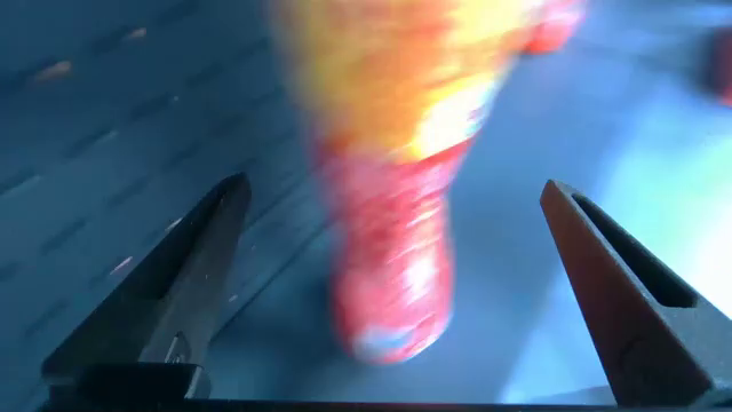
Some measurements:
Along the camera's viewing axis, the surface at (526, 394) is 0.20 meters out.
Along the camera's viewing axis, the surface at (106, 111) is 0.13 meters out.
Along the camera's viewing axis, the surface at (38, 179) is 0.12 meters out.
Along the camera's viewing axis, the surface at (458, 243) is 0.27 meters out.
